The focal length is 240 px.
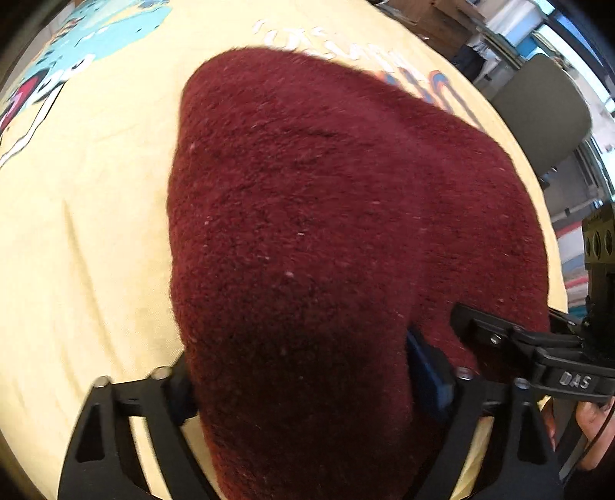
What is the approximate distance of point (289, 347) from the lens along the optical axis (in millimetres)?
70

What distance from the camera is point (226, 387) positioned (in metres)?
0.06

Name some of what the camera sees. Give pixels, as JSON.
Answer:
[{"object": "grey chair", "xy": [545, 115]}, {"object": "dark red fuzzy garment", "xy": [327, 215]}]

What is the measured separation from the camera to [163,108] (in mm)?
144

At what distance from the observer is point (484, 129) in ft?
0.96

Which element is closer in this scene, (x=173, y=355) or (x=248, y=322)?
(x=248, y=322)

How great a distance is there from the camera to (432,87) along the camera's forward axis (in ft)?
0.92

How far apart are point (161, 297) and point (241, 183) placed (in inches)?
3.37

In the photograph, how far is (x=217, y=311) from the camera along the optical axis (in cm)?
6.9

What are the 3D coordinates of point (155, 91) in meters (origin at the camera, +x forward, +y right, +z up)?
(0.147, -0.147, 0.161)

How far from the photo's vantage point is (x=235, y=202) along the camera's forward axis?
0.252ft

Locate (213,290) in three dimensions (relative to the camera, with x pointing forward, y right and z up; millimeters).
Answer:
(71, -31, -10)

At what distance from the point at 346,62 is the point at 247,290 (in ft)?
1.02

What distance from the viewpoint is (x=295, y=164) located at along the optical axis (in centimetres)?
8.3

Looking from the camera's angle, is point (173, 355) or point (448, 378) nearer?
point (448, 378)

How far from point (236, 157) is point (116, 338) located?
124mm

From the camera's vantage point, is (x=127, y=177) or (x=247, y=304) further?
(x=127, y=177)
